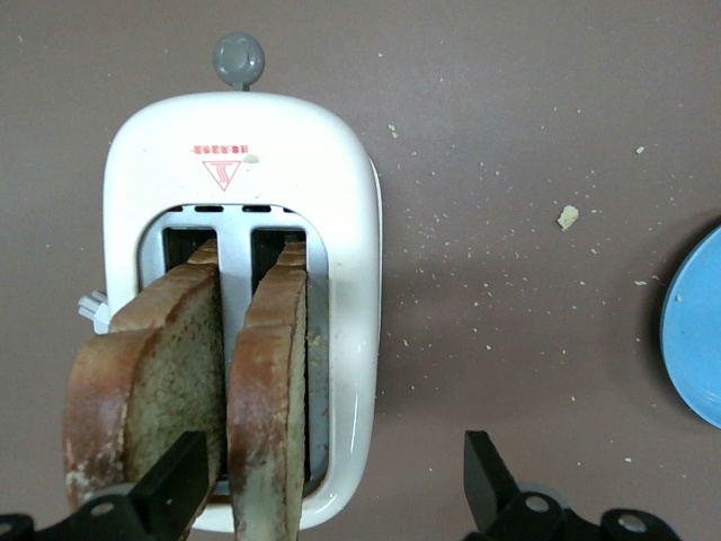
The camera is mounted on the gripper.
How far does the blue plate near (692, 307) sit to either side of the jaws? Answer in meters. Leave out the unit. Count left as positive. -0.279
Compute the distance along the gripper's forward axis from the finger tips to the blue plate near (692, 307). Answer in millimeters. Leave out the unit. 193
